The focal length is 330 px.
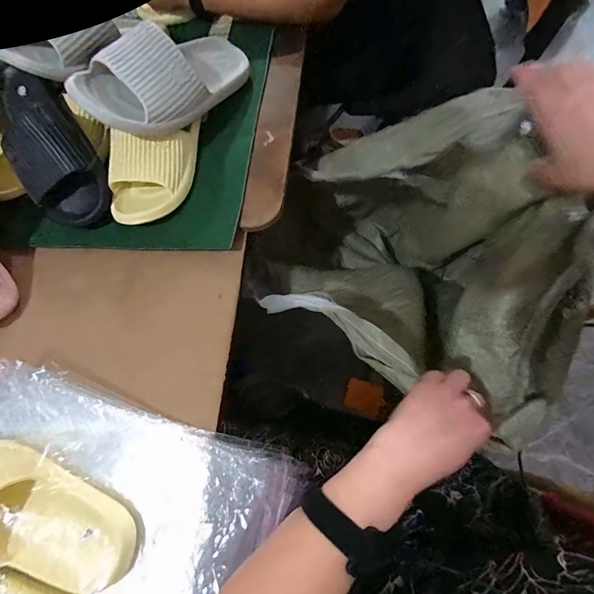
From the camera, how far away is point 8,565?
312mm

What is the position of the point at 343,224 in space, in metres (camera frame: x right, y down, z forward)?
(0.116, -0.180, 0.823)

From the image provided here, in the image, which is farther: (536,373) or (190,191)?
(190,191)

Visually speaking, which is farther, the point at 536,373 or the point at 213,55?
the point at 213,55

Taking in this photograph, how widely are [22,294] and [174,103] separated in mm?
344

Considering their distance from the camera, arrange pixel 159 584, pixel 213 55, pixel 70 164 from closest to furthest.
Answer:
pixel 159 584
pixel 70 164
pixel 213 55

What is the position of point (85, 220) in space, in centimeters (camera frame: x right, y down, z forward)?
(-29.7, -10.8, 46.5)

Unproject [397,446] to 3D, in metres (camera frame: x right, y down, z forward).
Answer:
(0.088, 0.131, 0.290)

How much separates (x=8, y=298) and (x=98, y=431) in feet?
0.798

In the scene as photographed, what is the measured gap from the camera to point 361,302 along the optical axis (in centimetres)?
53.1

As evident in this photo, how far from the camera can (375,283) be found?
1.867 feet

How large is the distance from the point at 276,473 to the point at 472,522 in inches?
9.08

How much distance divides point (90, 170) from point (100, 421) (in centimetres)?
33.2

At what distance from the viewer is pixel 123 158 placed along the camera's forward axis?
459 millimetres

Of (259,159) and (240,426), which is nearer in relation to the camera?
(240,426)

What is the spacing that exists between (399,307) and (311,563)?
358 millimetres

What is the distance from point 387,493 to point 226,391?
0.690 feet

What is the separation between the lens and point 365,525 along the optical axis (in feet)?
0.843

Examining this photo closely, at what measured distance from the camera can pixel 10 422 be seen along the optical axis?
15.38 inches

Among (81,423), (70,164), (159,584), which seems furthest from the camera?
(70,164)

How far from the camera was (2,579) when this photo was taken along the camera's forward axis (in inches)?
11.90

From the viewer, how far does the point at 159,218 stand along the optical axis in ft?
1.590

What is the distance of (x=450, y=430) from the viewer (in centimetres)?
29.0
